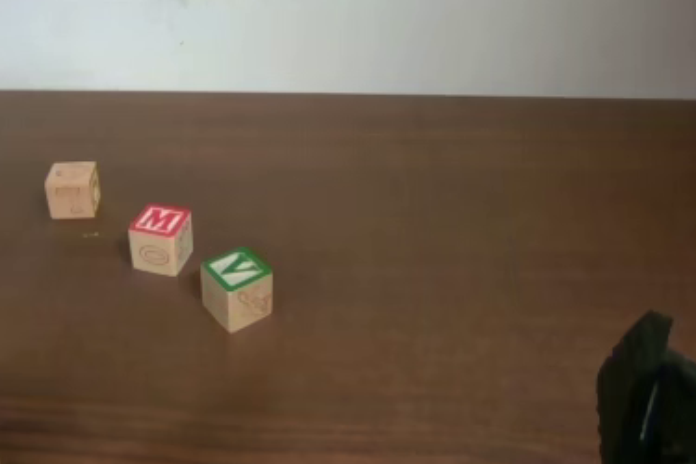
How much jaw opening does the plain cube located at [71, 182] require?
~3.5 centimeters
